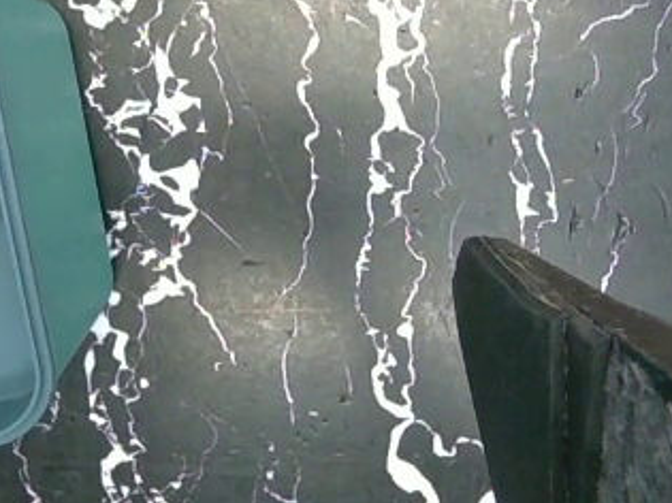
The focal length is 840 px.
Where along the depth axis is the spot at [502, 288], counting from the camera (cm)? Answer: Depth: 12.9 cm.
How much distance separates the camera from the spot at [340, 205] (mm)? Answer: I'd estimate 381 mm.
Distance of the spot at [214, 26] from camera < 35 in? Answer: Yes.
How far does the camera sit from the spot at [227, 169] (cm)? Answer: That's 37.4 cm.
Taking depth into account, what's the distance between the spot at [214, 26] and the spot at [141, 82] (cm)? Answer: Around 4.1 cm, point to point.
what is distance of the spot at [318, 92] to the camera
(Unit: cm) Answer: It's about 37.0 cm away.
